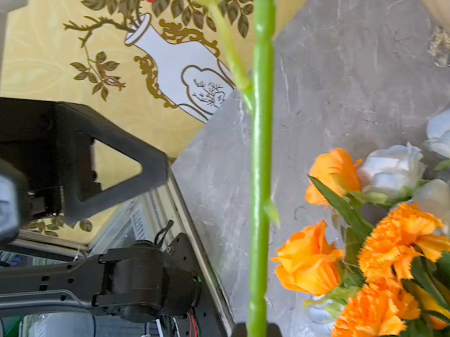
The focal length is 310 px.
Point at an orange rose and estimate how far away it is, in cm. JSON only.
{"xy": [307, 272], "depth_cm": 26.4}
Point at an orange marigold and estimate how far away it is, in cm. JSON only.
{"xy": [402, 239], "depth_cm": 22.9}
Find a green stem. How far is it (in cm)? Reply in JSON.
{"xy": [260, 189], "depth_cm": 7.4}
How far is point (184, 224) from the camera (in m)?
0.56
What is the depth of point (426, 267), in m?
0.24
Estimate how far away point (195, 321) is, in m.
0.45
